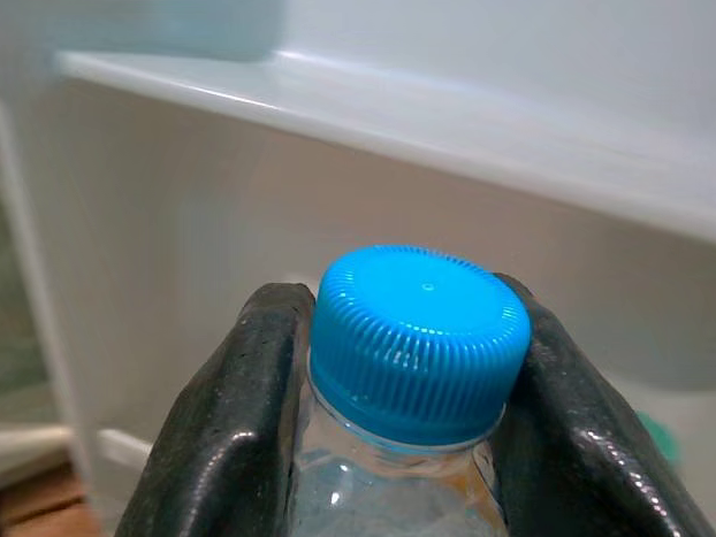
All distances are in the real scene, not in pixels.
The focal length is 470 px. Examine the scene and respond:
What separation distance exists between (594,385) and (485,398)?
0.61 inches

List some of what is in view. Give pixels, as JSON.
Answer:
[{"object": "white door shelf", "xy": [447, 132]}]

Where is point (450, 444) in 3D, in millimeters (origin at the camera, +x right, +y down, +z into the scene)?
(13, 24, 65)

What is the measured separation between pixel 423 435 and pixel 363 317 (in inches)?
0.70

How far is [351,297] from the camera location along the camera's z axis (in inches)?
2.57

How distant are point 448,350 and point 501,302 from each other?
0.015 metres

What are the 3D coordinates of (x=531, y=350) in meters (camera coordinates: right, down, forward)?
(0.026, 0.012, 0.069)

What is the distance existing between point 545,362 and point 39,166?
200 mm

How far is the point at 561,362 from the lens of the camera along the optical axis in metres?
0.066

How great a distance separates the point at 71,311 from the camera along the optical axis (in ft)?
0.744

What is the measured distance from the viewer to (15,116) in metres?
0.169

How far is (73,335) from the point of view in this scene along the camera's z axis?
0.234 metres

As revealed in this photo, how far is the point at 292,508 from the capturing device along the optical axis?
0.071 metres

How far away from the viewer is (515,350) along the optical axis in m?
0.064

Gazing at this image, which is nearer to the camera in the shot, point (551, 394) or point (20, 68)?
point (551, 394)

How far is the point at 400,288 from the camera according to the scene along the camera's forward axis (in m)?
0.069

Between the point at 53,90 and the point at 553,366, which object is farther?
the point at 53,90
